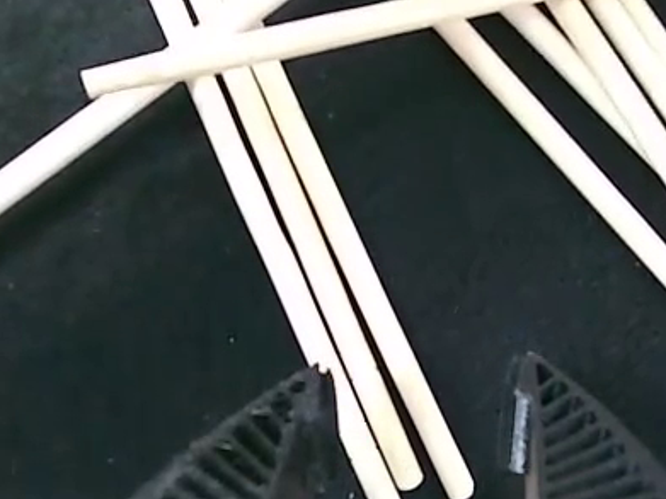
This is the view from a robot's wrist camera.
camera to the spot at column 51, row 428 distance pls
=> 15.7 cm
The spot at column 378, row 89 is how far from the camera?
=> 16.2 cm
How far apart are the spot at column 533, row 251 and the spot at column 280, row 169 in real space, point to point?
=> 5.6 cm
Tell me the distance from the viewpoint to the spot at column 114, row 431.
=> 15.7 cm
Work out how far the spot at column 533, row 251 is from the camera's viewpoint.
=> 16.2 cm
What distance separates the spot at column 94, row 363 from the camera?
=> 15.8 cm
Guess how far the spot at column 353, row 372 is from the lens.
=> 15.6 cm
